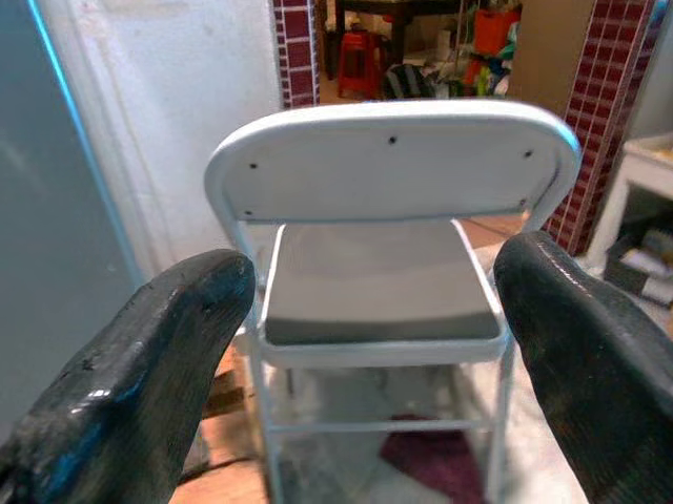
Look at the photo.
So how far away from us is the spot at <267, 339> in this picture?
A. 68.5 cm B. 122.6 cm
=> A. 68.5 cm
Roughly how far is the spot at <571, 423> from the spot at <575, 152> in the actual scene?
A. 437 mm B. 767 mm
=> A. 437 mm
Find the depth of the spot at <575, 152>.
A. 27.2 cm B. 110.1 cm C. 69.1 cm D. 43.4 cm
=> D. 43.4 cm
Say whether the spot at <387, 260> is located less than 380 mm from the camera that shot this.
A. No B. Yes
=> A. No
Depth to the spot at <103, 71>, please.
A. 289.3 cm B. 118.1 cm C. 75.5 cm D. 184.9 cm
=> C. 75.5 cm
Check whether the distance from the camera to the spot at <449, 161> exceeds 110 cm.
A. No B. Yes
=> A. No
